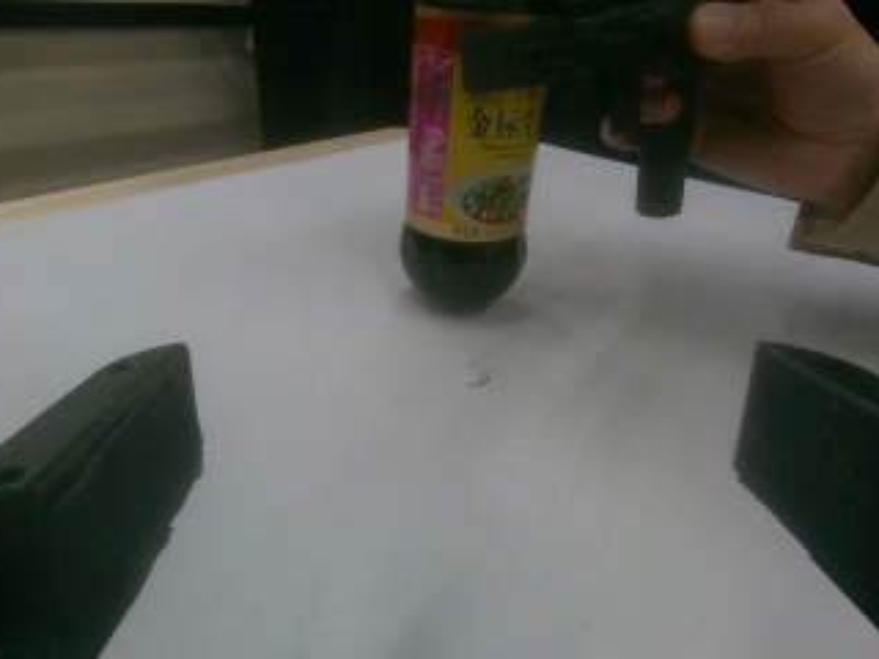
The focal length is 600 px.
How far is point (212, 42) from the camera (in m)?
1.618
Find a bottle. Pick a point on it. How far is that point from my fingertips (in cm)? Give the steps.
Where the fingertips would meet: pixel (463, 363), depth ≈ 11.2 cm
Bottle: pixel (471, 130), depth ≈ 25.6 cm
Forward = object depth - fingertip depth = 25.6 - 11.2 = 14.4 cm
Right of the fingertips ≈ 1.7 cm
Down from the fingertips ≈ -9.2 cm
Straight-line distance = √(forward² + right² + down²) = √(14.4² + 1.7² + (-9.2)²) = 17.2 cm
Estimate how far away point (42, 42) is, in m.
1.291
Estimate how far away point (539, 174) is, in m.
0.554
